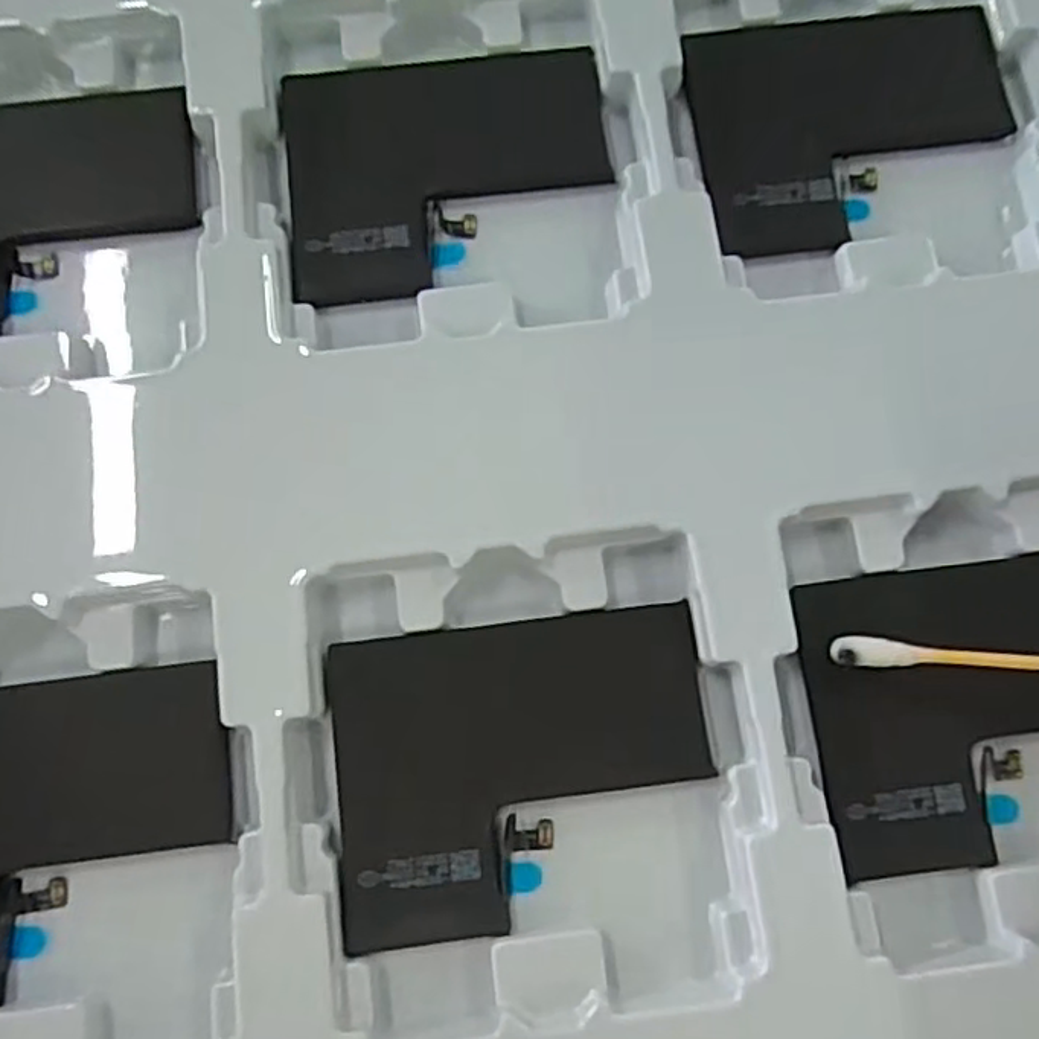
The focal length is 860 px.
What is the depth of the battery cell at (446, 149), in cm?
20.7
